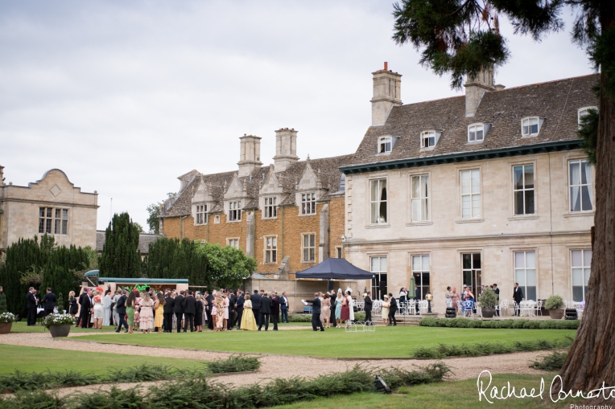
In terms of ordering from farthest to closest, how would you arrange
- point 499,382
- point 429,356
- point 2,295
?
point 2,295 → point 429,356 → point 499,382

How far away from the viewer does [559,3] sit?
11114mm

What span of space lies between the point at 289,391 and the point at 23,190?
40701mm

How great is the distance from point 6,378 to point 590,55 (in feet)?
30.0

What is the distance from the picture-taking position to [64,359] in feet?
51.7

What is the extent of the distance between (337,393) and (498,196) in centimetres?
2688

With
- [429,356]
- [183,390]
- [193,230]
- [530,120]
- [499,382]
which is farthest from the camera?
[193,230]

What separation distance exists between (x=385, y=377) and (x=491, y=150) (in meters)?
25.9

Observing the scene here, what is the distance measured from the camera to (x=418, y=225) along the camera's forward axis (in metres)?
39.4

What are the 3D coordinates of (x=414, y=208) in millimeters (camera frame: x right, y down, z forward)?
(5435, 204, 39726)

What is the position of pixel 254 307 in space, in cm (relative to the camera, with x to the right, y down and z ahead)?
(-194, 378, 2885)

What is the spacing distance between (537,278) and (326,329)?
11.2m

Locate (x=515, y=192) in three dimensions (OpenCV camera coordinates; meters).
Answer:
(9.60, -0.56, 36.23)

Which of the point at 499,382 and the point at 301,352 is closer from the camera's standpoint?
the point at 499,382

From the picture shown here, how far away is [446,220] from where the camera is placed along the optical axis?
126ft

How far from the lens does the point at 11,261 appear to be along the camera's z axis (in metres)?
37.3

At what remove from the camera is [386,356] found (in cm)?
1680

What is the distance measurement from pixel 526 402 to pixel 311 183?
3957 centimetres

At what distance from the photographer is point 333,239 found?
4773 cm

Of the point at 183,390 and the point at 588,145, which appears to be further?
the point at 588,145

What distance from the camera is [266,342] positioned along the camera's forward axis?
21.3 metres

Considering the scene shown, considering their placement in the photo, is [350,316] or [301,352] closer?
[301,352]

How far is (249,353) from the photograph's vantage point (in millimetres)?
17500
